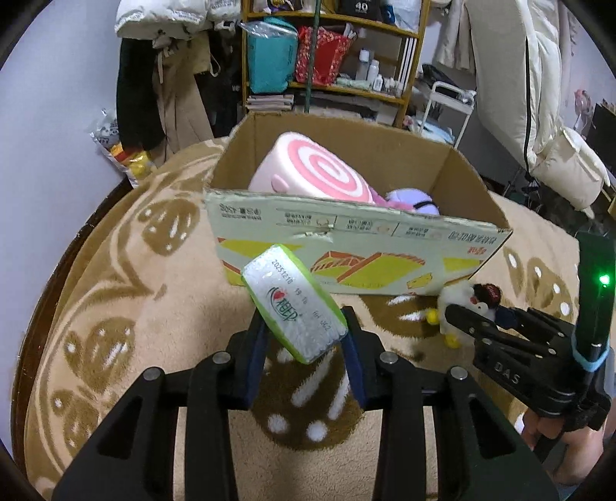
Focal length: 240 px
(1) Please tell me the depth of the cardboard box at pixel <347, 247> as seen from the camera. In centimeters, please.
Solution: 16 centimeters
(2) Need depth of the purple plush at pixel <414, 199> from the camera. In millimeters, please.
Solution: 233 millimeters
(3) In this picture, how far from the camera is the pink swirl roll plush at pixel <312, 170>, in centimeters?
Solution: 14 centimeters
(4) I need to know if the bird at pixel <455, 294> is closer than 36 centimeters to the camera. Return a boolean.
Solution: true
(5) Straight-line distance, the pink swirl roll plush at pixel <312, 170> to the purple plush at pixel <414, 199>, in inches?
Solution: 6 inches
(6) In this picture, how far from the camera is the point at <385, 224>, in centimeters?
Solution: 14 centimeters
